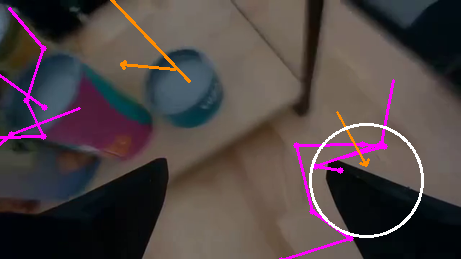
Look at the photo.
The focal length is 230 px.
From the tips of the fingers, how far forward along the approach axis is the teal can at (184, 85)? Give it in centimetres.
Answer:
9.4 centimeters from the fingertips.
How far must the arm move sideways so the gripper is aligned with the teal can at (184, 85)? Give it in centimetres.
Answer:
It's 4.9 centimeters left.
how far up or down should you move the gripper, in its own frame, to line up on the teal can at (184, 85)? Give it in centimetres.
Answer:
Moving 2.6 centimeters up aligns it.
